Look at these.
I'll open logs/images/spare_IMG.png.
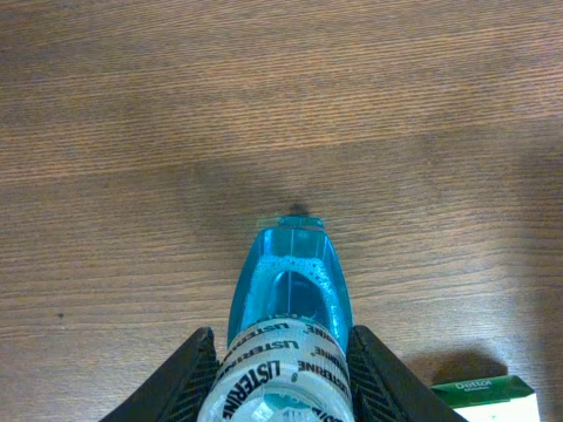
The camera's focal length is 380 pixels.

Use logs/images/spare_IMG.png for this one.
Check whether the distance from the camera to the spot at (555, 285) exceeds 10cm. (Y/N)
Y
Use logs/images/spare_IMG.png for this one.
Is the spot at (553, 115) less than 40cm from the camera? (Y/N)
Y
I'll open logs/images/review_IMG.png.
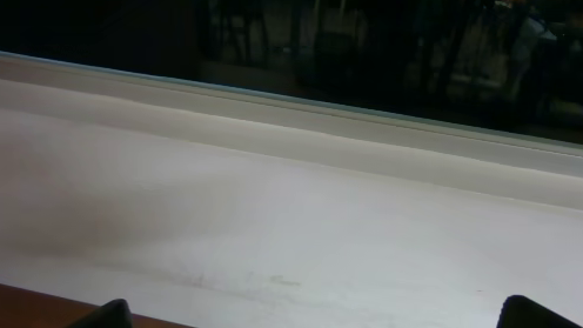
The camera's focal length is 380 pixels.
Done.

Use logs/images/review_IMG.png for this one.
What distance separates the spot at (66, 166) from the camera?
It's about 42.5cm away.
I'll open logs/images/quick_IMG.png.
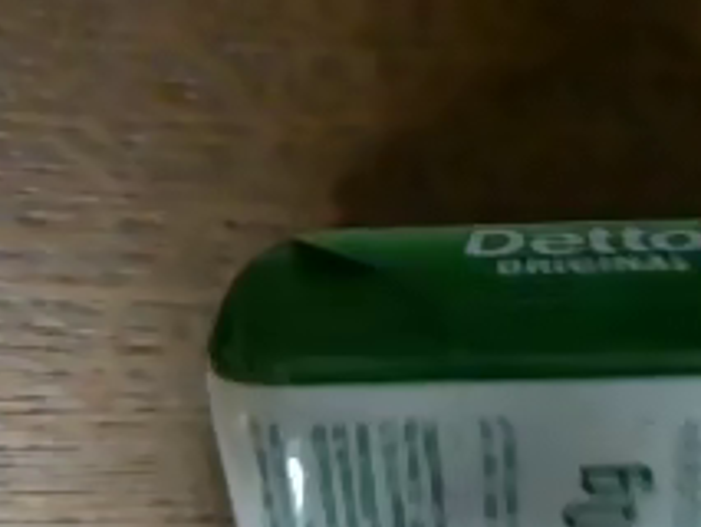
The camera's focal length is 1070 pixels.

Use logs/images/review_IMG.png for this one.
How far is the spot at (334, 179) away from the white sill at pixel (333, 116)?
It's about 5.5cm.
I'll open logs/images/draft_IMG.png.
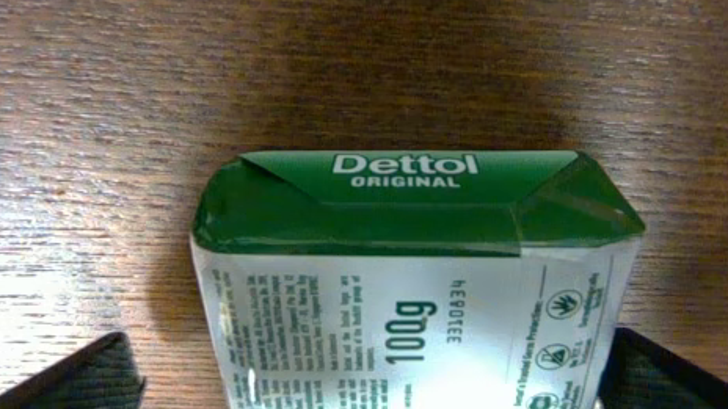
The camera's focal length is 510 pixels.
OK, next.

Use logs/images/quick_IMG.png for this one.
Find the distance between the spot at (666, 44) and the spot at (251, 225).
I get 3.9cm.
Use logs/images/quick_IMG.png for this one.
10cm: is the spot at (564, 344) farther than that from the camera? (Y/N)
N
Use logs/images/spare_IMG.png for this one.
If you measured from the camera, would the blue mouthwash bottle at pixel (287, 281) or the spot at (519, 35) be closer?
The blue mouthwash bottle at pixel (287, 281) sits closer.
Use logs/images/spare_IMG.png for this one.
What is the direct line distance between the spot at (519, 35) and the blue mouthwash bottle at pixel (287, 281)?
Just about 23.1cm.
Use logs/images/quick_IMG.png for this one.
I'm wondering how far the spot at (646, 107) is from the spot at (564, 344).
Close to 2.8cm.
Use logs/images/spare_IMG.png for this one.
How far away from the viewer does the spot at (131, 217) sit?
Its depth is about 25.4cm.
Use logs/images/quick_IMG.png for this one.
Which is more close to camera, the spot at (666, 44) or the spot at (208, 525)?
Pretty sure it's the spot at (666, 44).
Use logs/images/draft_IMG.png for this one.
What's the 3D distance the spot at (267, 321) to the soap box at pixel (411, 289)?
Around 1.9cm.
